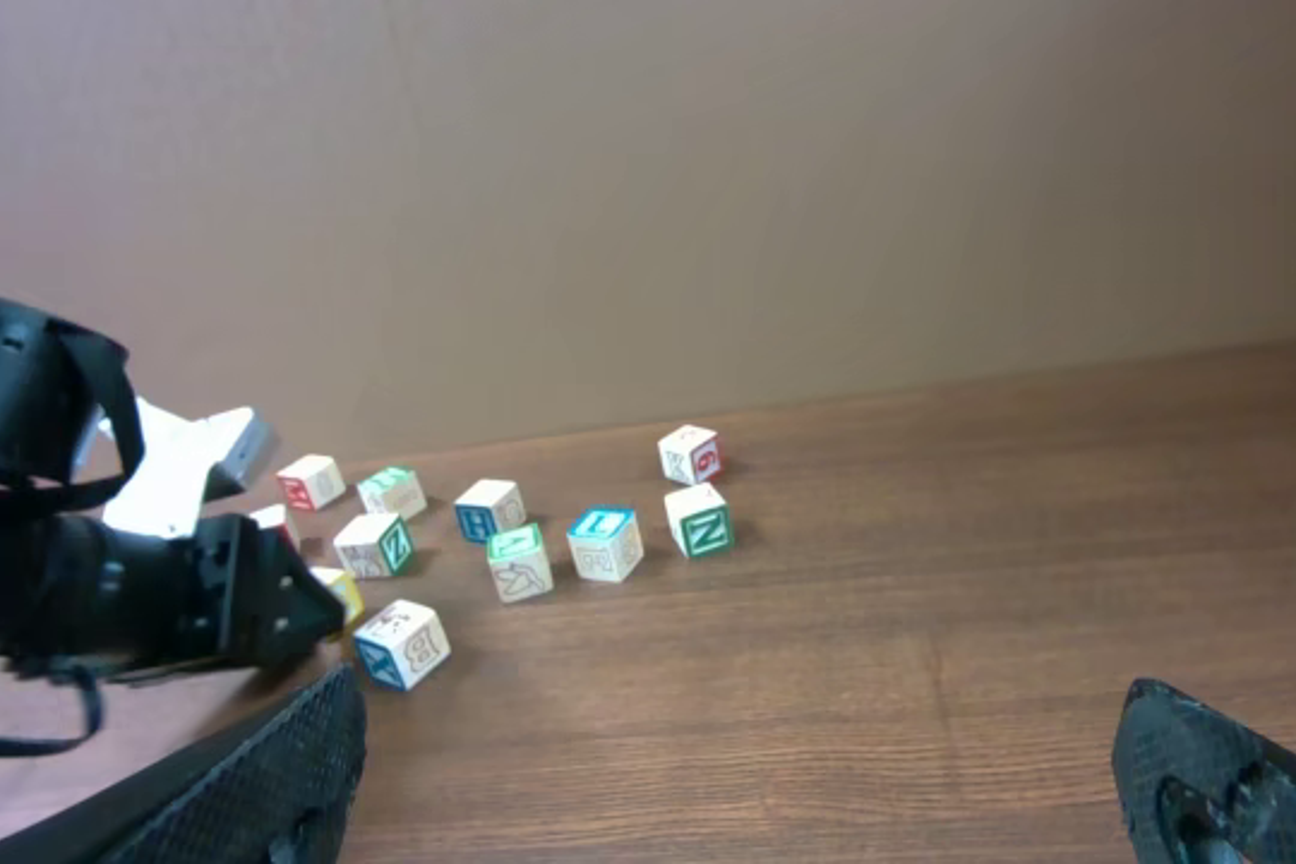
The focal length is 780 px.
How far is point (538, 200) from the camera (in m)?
0.57
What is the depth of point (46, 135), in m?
0.55
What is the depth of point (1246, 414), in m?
0.51
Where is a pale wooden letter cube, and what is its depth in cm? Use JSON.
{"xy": [517, 550], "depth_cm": 43.9}
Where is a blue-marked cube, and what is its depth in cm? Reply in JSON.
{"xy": [490, 507], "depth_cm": 49.2}
